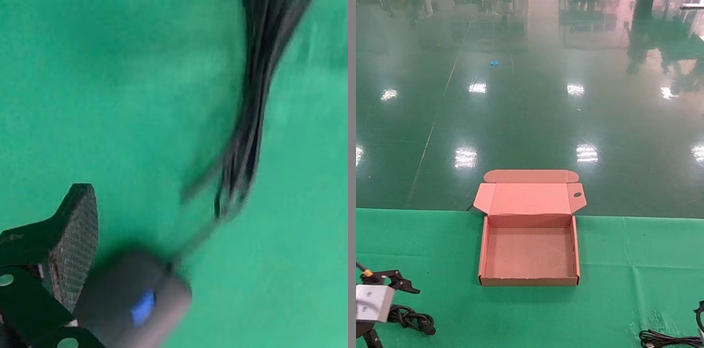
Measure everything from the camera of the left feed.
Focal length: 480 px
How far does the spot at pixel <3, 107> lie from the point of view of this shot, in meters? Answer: 0.247 m
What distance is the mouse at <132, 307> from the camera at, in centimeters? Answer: 27.2 cm
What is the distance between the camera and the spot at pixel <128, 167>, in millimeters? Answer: 263 mm
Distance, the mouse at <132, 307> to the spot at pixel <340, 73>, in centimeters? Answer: 17.6 cm
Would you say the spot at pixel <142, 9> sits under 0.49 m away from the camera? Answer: yes
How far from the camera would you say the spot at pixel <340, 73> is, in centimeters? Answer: 26.3 cm
